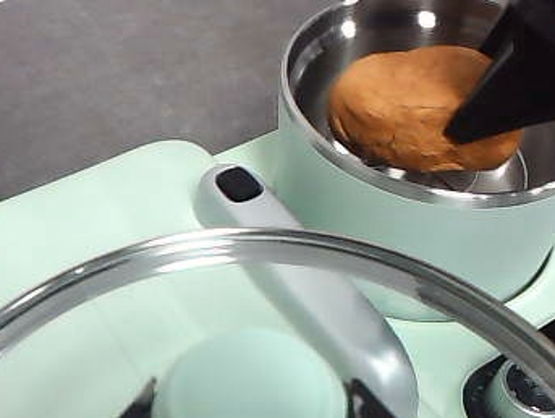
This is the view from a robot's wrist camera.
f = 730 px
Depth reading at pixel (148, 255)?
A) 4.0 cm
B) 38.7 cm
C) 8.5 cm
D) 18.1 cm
D
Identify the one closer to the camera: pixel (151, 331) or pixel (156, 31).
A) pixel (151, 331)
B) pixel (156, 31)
A
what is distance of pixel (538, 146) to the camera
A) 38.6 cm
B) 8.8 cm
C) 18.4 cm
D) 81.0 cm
A
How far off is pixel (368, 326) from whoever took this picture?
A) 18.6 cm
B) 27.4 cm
B
